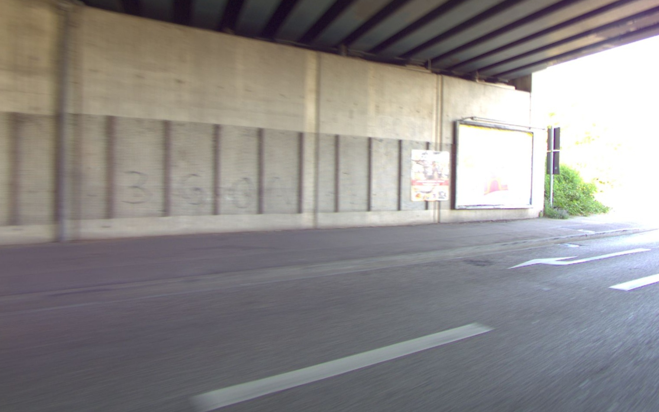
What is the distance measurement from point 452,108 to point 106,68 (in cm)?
955

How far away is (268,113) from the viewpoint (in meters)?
10.4

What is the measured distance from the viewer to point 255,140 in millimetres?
10336

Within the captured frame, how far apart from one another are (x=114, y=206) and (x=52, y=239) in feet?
3.93

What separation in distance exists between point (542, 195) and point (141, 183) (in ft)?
44.2

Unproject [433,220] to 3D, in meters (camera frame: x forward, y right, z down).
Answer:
(13.12, 3.21, 0.41)

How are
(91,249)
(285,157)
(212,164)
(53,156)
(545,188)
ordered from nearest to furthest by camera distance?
(91,249), (53,156), (212,164), (285,157), (545,188)

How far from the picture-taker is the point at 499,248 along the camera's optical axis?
31.8 feet

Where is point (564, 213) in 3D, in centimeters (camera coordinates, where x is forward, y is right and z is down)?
(1537, 859, 26)

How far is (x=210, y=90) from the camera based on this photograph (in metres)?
9.75

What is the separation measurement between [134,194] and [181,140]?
145 centimetres

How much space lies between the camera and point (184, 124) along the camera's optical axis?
9527mm

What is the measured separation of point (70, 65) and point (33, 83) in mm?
706

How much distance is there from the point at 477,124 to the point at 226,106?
8.12 m

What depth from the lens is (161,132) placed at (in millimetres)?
9294

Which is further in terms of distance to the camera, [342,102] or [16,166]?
[342,102]

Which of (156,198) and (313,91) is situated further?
(313,91)

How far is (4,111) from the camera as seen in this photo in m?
8.03

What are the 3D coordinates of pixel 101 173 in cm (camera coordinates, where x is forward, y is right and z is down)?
(884, -458, -64)

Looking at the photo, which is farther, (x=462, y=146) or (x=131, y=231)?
(x=462, y=146)

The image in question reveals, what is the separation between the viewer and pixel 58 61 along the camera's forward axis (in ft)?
27.6

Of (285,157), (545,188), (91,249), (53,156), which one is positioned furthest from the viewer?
(545,188)

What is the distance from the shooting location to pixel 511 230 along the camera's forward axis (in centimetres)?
1126
